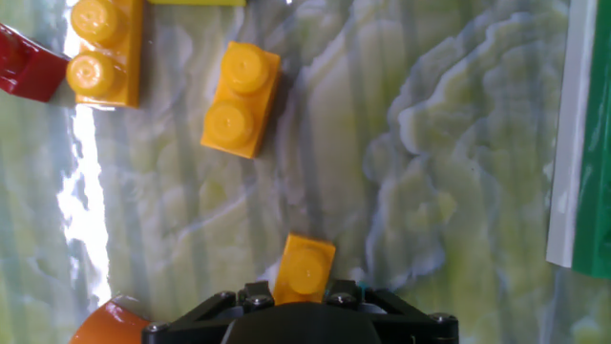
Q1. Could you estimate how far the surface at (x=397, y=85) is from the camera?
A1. Approximately 29.2 cm.

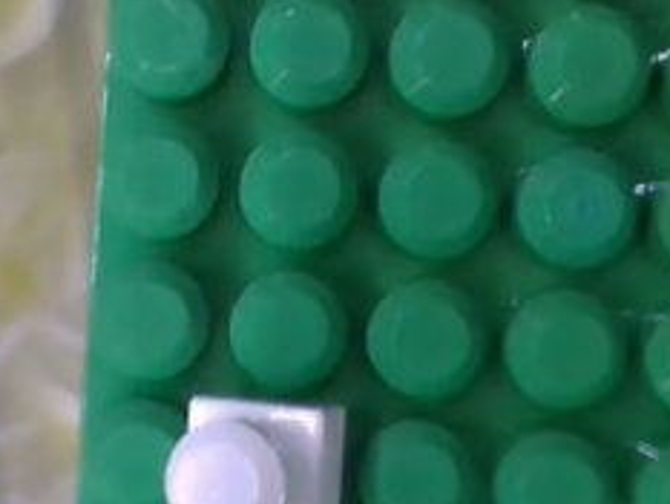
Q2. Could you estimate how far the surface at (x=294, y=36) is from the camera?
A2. Approximately 29.2 cm.

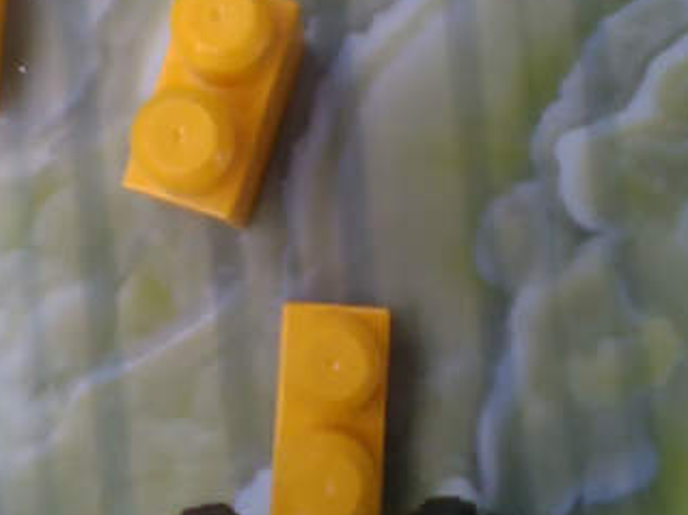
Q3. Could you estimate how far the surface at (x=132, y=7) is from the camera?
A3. Approximately 30.1 cm.

